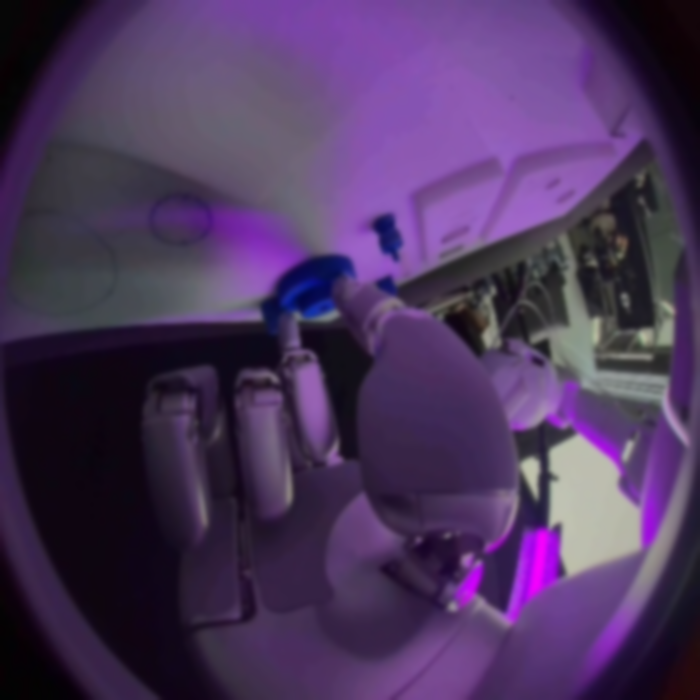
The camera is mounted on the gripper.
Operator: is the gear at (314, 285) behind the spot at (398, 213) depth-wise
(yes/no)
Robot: Yes.
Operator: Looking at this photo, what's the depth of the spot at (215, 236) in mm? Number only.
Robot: 66
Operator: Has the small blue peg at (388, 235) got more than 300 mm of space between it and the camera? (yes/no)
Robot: No.
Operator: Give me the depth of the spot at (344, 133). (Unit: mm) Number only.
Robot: 48
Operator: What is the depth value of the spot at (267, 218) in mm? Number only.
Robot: 71
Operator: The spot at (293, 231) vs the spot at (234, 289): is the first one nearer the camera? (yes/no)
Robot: Yes.
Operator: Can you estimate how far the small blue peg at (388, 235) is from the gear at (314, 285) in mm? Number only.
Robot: 54
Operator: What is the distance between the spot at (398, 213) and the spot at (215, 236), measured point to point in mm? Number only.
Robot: 95
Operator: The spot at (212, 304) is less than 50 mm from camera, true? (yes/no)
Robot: No.
